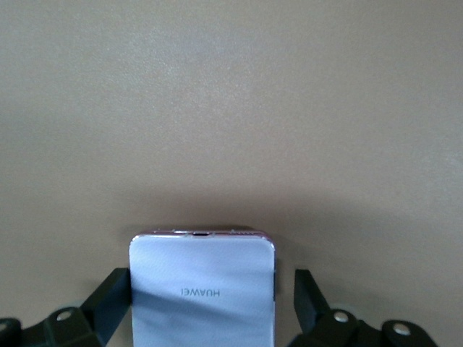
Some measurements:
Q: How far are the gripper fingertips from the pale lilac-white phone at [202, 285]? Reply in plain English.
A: 27 mm away.
